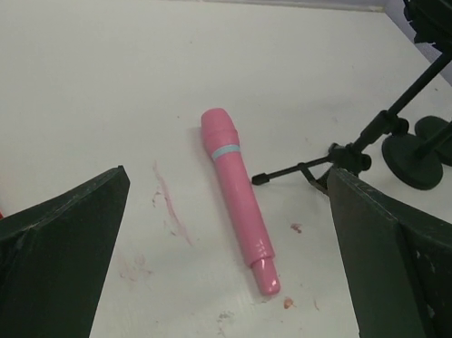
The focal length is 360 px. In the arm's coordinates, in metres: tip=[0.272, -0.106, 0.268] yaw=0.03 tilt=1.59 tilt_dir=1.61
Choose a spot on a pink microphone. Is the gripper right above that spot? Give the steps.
Pink microphone: at (218, 130)
Going straight down, the gripper lands at: (146, 320)
Offset right in the picture ≈ 0.046 m
Offset up in the picture ≈ 0.213 m
Picture right, in the arm's axes = (cos(yaw), sin(yaw)) = (cos(0.03), sin(0.03)) = (1.000, 0.030)
Picture up, in the arm's axes = (-sin(yaw), cos(yaw)) = (-0.030, 1.000)
Move = offset right × picture right + offset up × picture up = 0.046 × (1.000, 0.030) + 0.213 × (-0.030, 1.000) = (0.040, 0.214) m
Target = tip + move = (0.272, -0.106) + (0.040, 0.214) = (0.312, 0.108) m
Distance to move = √(0.040² + 0.214²) = 0.218 m
Lined up (within 0.02 m)? 0.218 ≥ 0.02, so no
